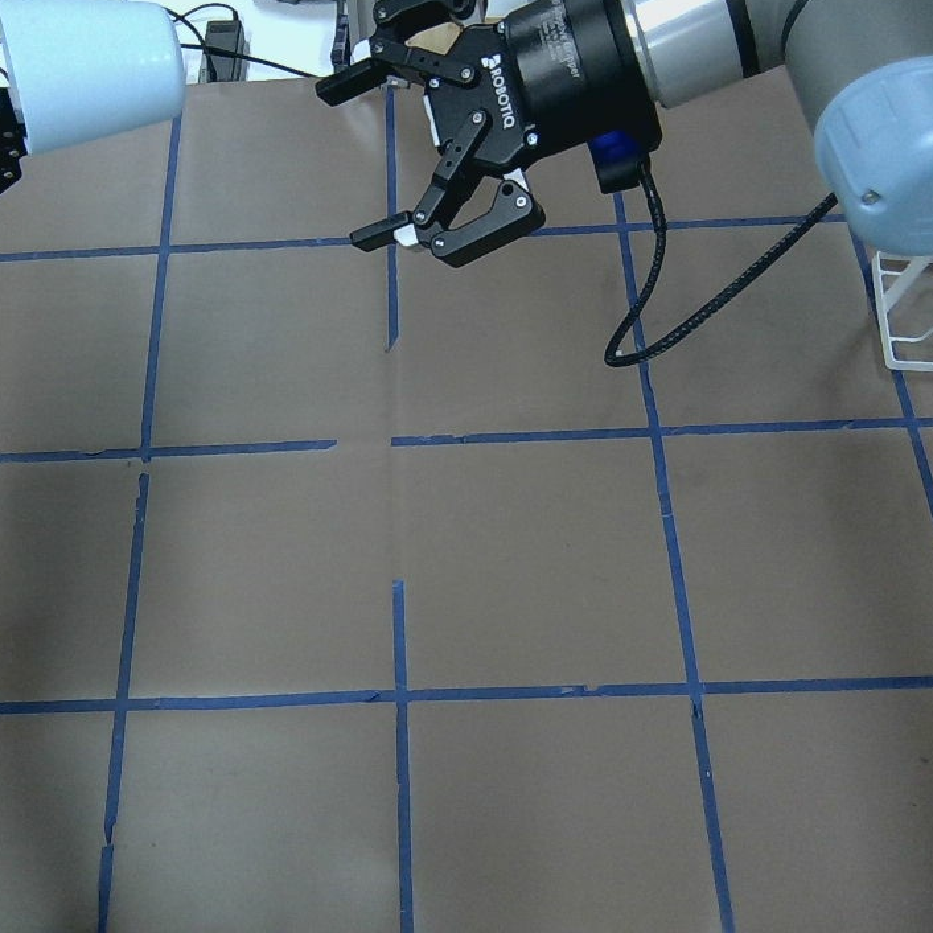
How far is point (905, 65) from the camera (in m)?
0.342
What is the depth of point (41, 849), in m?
0.749
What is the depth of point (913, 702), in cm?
76.3
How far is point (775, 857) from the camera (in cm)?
72.0
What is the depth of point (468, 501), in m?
0.857
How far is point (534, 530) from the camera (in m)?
0.839
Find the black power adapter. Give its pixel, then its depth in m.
(226, 46), 1.205 m
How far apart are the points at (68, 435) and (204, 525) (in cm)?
17.2
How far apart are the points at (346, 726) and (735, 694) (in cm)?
32.6
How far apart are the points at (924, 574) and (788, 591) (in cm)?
11.9
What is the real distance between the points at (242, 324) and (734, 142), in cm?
56.9
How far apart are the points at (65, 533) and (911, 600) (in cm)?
75.9
